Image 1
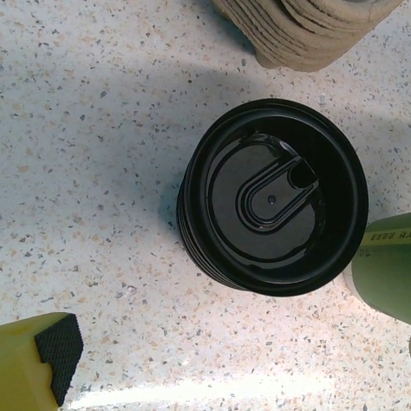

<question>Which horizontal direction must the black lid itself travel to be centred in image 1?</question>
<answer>left</answer>
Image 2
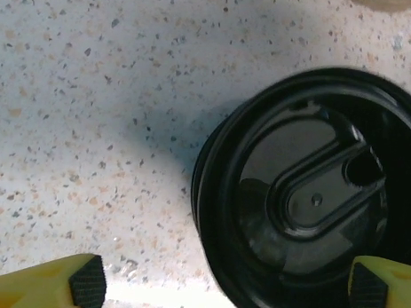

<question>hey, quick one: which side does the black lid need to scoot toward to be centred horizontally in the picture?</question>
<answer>left</answer>
